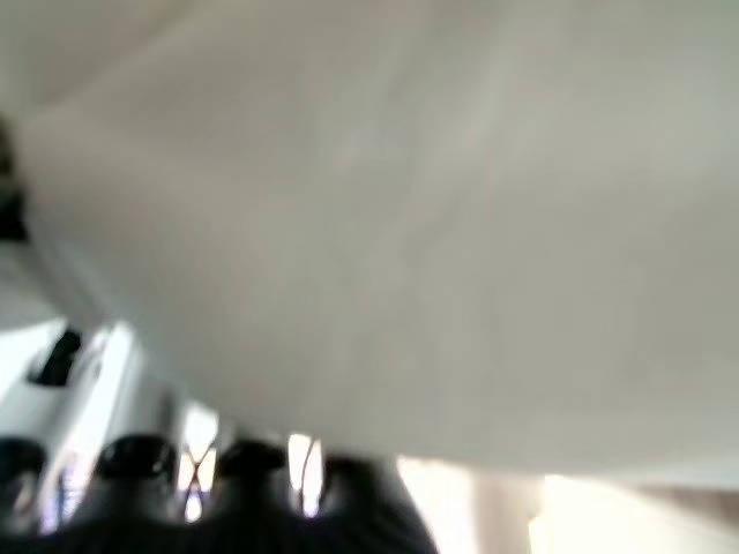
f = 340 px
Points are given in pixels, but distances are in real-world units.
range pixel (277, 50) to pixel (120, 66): 34 millimeters
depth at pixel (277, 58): 79 millimeters
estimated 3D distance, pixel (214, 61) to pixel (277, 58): 14 millimeters
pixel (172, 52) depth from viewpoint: 75 millimeters
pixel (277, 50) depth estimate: 79 millimeters
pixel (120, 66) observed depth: 73 millimeters
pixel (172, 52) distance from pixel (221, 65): 11 millimeters
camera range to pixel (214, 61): 77 millimeters
